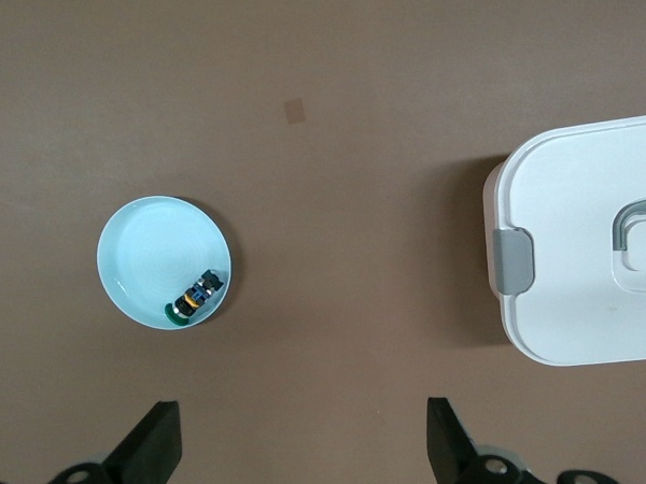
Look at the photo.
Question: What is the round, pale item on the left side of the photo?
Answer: It is a light blue plate.

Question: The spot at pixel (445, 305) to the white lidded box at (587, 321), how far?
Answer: I'd say 19.1 cm.

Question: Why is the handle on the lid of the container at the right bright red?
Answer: The handle on the lid is not red; it is grey.

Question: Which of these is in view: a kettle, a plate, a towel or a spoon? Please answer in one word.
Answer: Plate

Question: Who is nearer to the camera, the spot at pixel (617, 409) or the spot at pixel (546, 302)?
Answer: The spot at pixel (546, 302) is closer.

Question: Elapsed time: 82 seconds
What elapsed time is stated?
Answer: The stated elapsed time is 82 seconds.

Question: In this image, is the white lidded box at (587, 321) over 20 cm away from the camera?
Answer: yep

